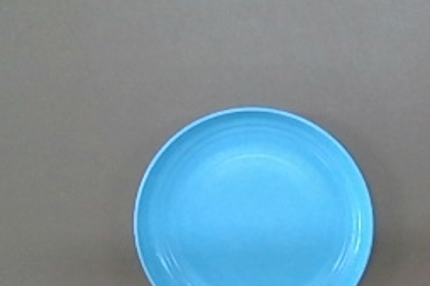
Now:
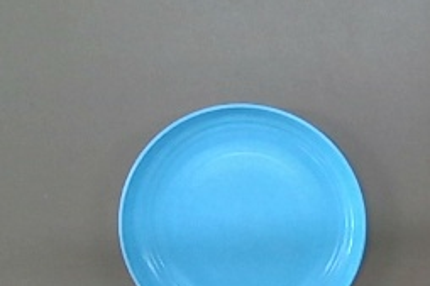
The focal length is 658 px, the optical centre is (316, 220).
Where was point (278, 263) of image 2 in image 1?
[287, 262]
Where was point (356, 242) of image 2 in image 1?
[363, 243]
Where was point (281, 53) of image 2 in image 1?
[294, 59]
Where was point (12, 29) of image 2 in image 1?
[34, 32]
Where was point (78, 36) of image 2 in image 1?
[98, 40]
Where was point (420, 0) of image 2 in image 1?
[428, 10]
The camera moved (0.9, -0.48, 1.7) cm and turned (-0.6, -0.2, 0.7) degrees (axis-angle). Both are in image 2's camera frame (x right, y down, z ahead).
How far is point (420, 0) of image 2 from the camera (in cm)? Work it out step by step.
Match in image 1: (428, 10)
Lens distortion: small
Without the rotation = (428, 10) rotated by (0.6, 0.2, -0.7) degrees = (428, 1)
Shift in x = 428 - 420 = 8 px, too small to triangulate
Depth: about 52.0 cm
